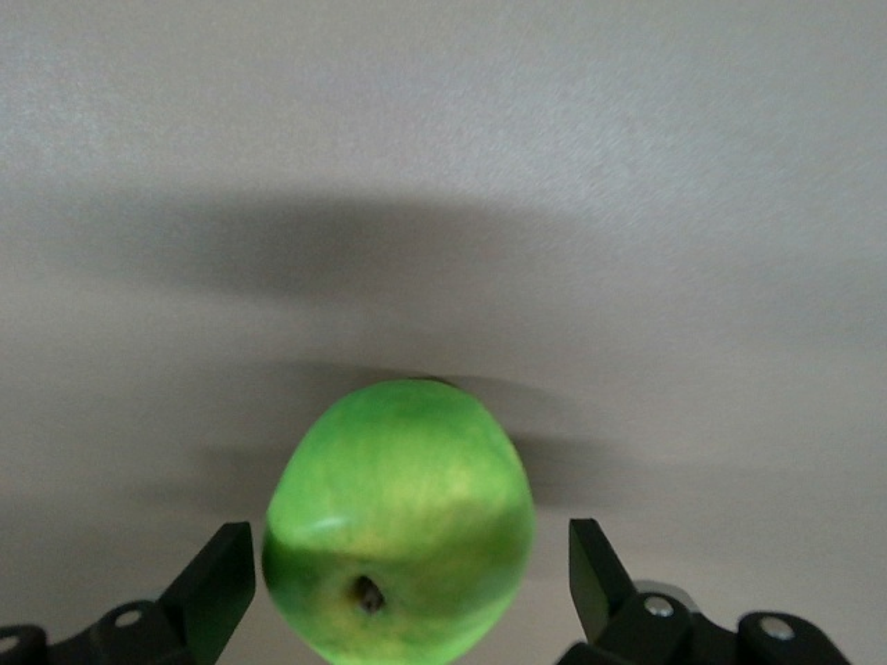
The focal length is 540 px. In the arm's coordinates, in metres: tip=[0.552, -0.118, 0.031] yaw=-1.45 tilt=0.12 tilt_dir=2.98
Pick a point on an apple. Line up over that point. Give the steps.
Apple: pixel (402, 522)
Going straight down, the gripper lands at: (411, 529)
Offset right in the picture ≈ 0.002 m
Offset up in the picture ≈ 0.023 m
Picture right, in the arm's axes = (cos(yaw), sin(yaw)) = (cos(-1.45), sin(-1.45)) = (0.121, -0.993)
Picture up, in the arm's axes = (-sin(yaw), cos(yaw)) = (0.993, 0.121)
Move = offset right * picture right + offset up * picture up = 0.002 * (0.121, -0.993) + 0.023 * (0.993, 0.121) = (0.023, 0.001) m
Goal = tip + move = (0.552, -0.118) + (0.023, 0.001) = (0.575, -0.117) m
Distance to move = sqrt(0.023^2 + 0.001^2) = 0.023 m
Already lined up (within 0.02 m)? 0.023 >= 0.02, so no
